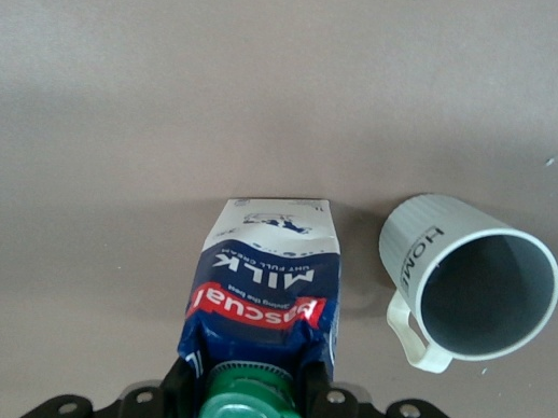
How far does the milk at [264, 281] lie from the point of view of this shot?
Maybe 17.4 cm.
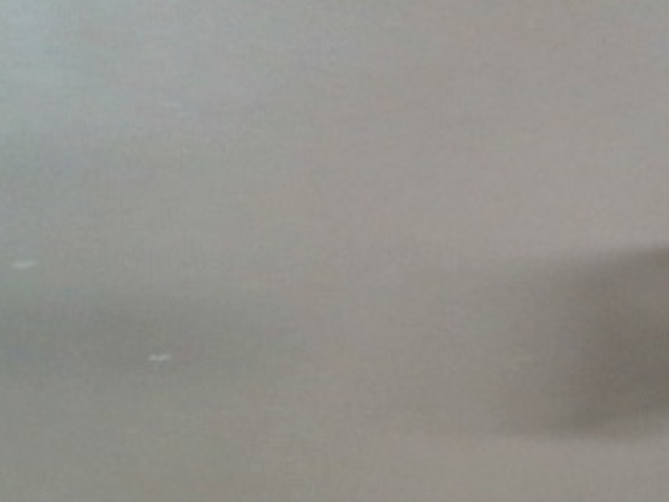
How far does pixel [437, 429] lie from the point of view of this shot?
Maybe 51.0 cm.
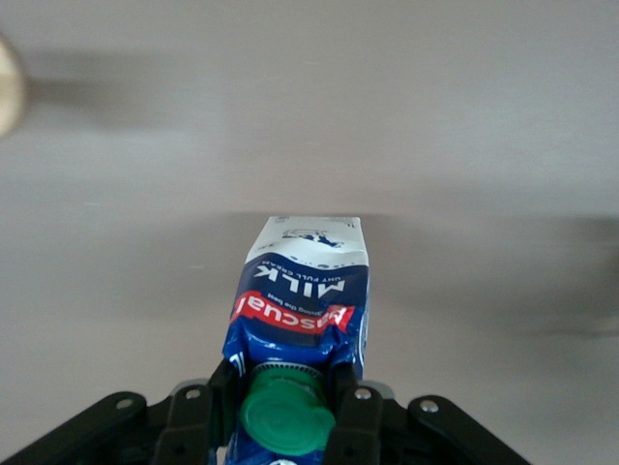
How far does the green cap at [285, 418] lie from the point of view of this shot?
Maybe 13.1 cm.
